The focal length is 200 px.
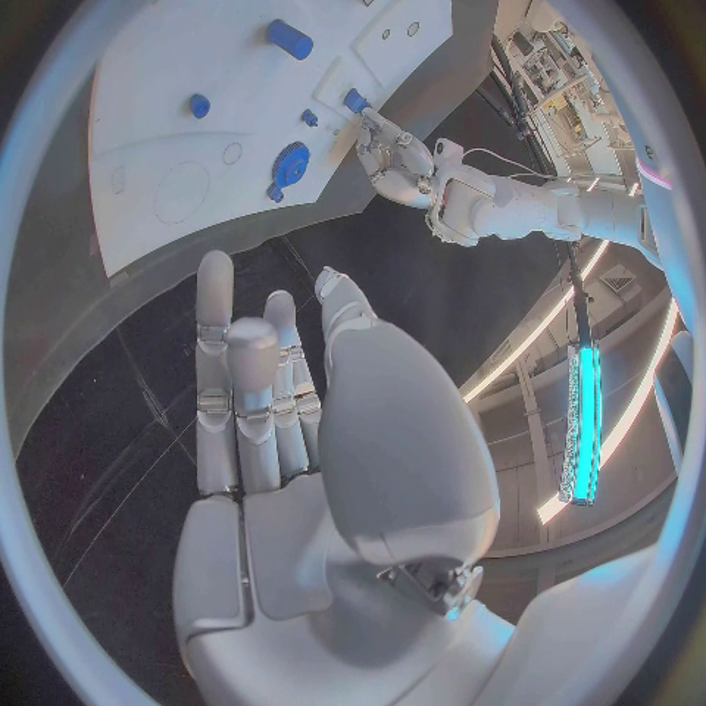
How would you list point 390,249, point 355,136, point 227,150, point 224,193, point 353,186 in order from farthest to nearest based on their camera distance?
1. point 390,249
2. point 353,186
3. point 355,136
4. point 224,193
5. point 227,150

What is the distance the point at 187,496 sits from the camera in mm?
488

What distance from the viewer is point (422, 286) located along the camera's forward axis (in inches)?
36.27

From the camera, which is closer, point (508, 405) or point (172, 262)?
point (172, 262)

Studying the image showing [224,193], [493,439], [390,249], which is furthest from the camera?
[493,439]

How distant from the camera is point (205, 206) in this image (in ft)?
0.583

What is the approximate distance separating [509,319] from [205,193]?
51.67 inches

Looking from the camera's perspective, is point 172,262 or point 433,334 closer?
point 172,262

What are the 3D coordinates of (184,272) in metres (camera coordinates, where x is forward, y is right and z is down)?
(0.231, -0.242, -0.095)

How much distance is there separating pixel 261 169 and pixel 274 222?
144mm

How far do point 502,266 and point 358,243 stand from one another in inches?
30.07

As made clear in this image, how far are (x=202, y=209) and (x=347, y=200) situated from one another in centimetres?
48.3

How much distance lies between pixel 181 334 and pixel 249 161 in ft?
2.237

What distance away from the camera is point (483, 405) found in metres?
2.443

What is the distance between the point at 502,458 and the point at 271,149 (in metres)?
3.071

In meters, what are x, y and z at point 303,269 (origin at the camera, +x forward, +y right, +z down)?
(1.006, -0.224, -0.350)

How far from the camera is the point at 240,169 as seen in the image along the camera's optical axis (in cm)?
17.9

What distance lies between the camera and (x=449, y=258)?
851 mm

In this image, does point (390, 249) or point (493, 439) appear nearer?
point (390, 249)

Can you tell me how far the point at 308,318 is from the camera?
966mm

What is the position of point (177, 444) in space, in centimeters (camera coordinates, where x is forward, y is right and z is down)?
(51.9, -59.3, 26.2)

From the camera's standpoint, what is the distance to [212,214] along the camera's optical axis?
197mm

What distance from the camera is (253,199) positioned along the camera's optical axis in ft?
0.798
